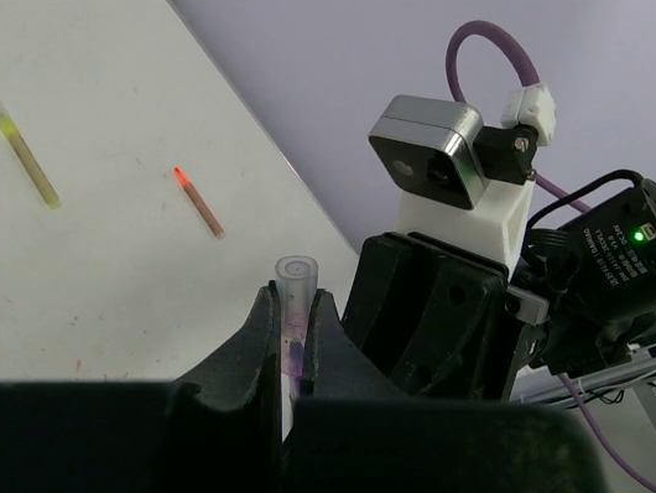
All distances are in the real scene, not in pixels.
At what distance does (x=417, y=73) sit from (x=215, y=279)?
45.1 centimetres

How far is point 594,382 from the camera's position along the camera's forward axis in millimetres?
812

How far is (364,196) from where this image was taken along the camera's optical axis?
34.24 inches

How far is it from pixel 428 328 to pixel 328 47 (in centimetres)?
70.6

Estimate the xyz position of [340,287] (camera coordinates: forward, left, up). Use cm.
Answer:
(77.2, -2.0, -6.6)

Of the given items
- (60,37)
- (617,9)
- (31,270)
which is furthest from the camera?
(617,9)

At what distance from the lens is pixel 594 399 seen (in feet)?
2.739

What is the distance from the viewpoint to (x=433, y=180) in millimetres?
196

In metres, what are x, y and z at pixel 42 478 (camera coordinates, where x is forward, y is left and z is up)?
(0.032, 0.019, -0.015)

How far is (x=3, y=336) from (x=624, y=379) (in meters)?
0.858

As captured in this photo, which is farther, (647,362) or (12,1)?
(647,362)

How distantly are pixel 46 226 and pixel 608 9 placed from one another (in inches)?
28.67

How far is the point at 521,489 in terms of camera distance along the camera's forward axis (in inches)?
1.26

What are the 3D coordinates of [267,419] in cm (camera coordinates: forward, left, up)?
(6.3, 0.8, -2.3)

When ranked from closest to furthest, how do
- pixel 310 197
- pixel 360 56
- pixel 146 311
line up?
pixel 146 311 → pixel 360 56 → pixel 310 197

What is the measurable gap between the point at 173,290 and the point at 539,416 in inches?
20.70

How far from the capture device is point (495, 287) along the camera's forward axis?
18.0 centimetres

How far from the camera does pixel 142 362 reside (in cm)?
45.9

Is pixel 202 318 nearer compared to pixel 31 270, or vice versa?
pixel 31 270

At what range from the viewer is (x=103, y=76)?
0.601 meters

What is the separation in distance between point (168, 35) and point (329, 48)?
0.841 feet

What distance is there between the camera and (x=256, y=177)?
744mm
